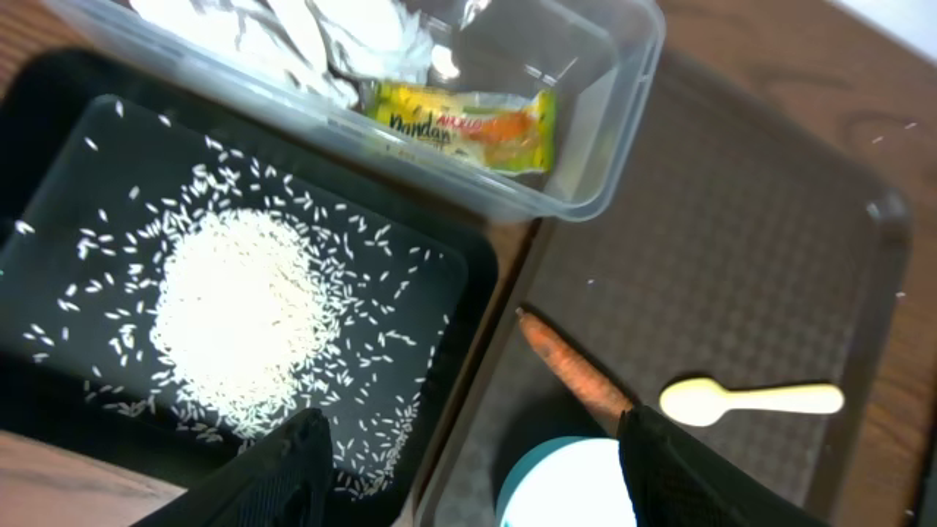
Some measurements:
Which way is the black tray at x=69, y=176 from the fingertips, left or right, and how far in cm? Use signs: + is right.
-23.2
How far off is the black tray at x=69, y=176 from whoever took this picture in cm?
27.2
